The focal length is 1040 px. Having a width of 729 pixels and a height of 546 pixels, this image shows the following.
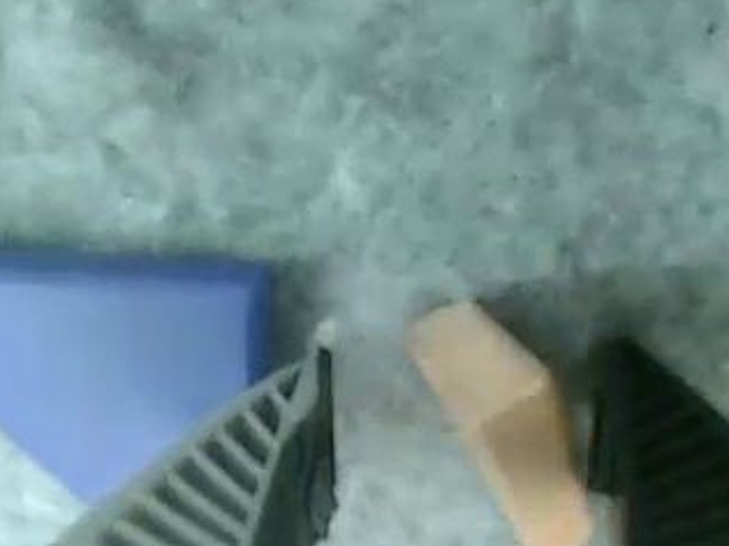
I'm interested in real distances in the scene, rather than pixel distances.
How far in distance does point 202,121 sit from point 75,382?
35 millimetres

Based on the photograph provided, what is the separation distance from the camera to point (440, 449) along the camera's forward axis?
13.0 centimetres

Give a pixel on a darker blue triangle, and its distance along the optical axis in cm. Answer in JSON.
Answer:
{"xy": [72, 343], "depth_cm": 12.4}

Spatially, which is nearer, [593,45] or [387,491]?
[593,45]

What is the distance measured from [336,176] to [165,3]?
1.02 inches

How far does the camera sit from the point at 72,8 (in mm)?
115

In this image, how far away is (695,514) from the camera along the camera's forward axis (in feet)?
0.308

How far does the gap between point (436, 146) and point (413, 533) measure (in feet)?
0.172

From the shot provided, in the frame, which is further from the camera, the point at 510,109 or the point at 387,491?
the point at 387,491

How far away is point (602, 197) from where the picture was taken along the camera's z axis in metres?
0.113

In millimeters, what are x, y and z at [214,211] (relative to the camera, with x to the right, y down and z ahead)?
(-17, -7, 122)

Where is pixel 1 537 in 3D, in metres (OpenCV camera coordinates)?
(-0.048, 0.035, 0.145)

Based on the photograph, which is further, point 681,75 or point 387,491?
point 387,491

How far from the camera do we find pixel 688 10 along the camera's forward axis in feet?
0.341

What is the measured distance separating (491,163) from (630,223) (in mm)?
17

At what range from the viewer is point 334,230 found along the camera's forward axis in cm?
12.0

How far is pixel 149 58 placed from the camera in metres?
0.116

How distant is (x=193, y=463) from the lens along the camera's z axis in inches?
4.15
